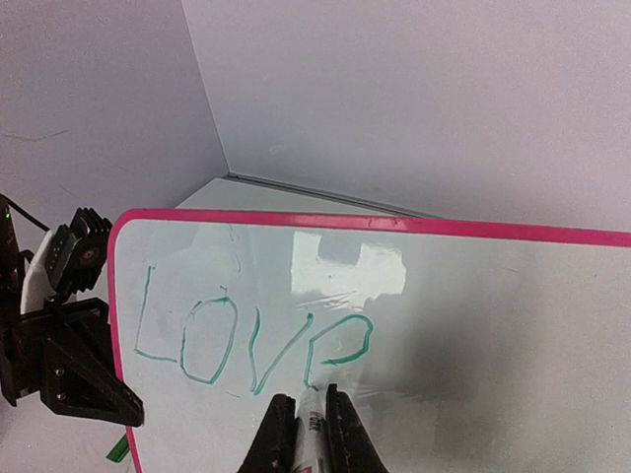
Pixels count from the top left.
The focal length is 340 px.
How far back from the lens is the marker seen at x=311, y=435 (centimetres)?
Approximately 7.1 cm
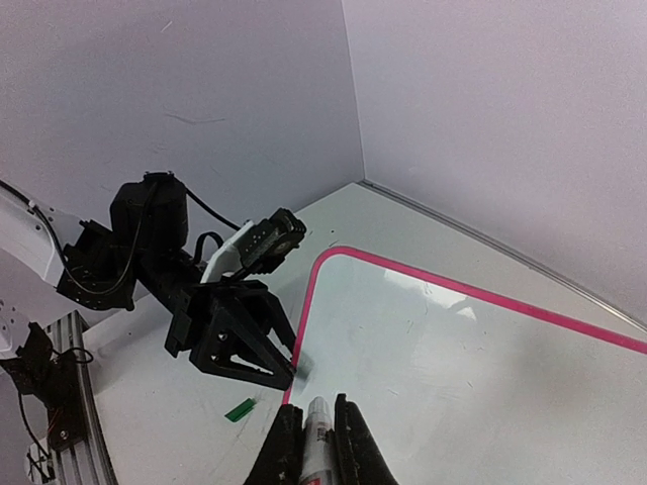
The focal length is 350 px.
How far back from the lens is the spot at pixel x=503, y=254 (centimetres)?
Approximately 56.3 cm
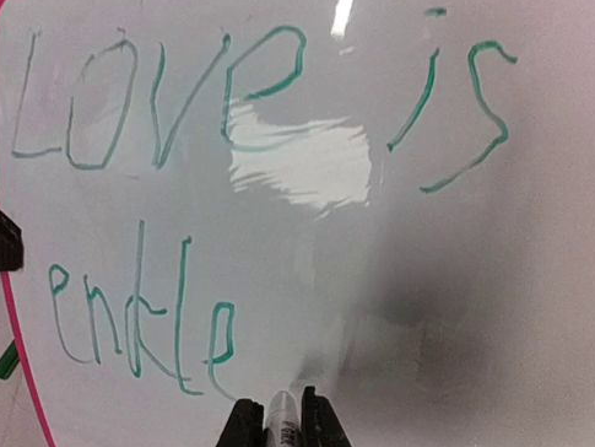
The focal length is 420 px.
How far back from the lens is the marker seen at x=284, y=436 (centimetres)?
Approximately 8.0 cm
